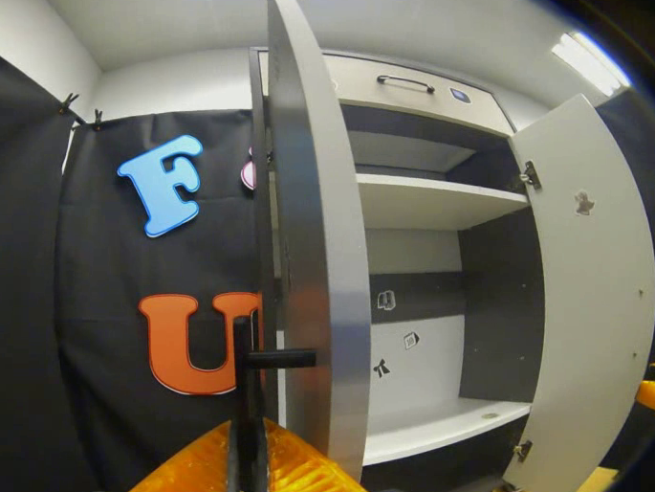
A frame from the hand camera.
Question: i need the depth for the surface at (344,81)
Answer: Its depth is about 42.4 cm.

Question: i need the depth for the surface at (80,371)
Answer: Its depth is about 50.9 cm.

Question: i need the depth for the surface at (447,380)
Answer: Its depth is about 67.6 cm.

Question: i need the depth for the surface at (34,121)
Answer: Its depth is about 46.4 cm.

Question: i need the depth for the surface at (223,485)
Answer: Its depth is about 6.4 cm.

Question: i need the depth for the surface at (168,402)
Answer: Its depth is about 58.1 cm.

